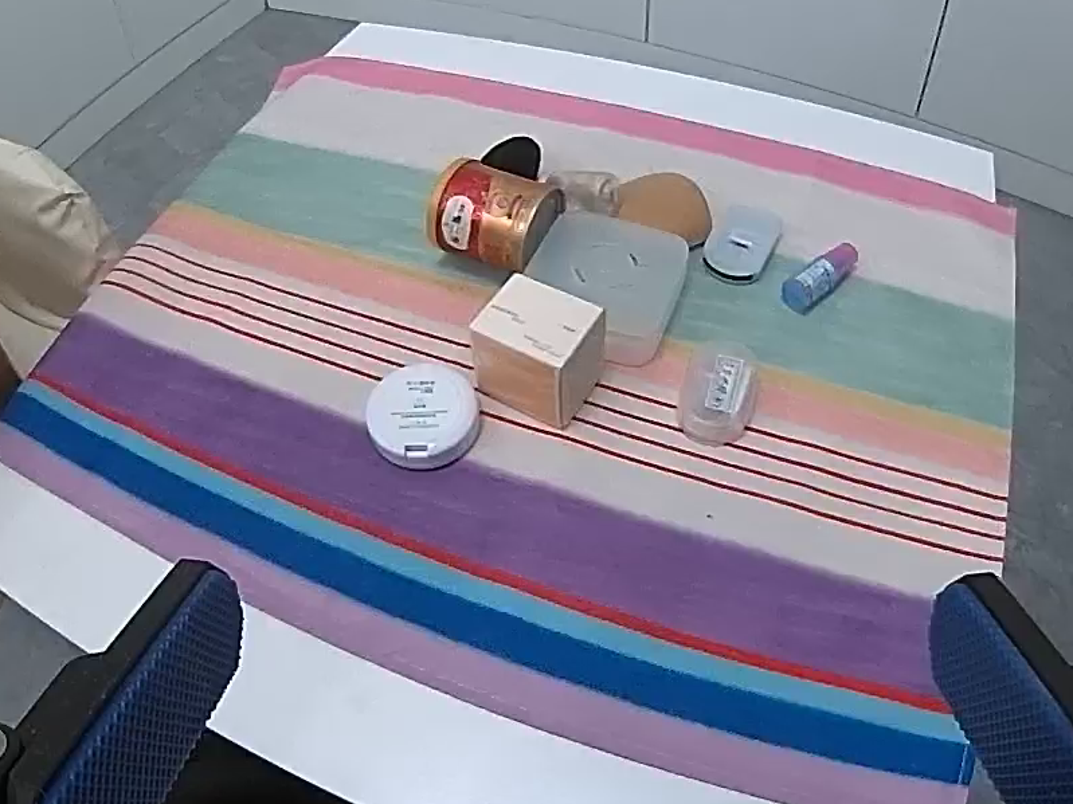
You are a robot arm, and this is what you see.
[request] Shifting my gaze from the blue tube to the white round compact in this shot, do my eyes move right or left?
[reply] left
[request] Coming at the white round compact from the same side as the blue tube: is that the right or left in the camera image?
[reply] right
